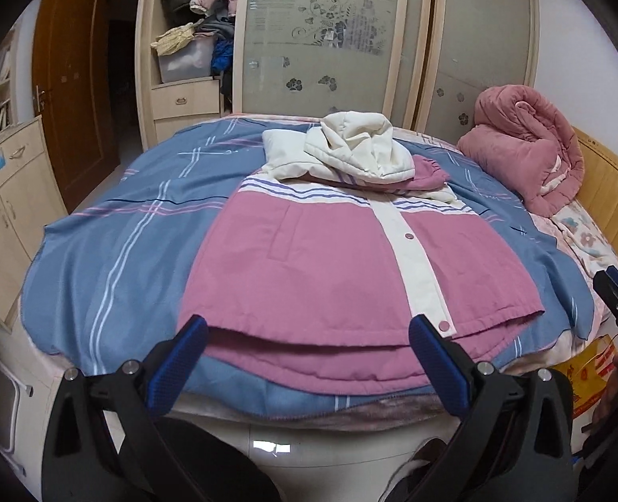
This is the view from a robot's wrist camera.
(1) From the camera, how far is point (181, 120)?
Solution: Roughly 44.5 in from the viewpoint.
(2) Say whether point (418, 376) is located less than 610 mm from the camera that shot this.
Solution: Yes.
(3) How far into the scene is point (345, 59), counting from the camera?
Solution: About 36.6 in from the camera.
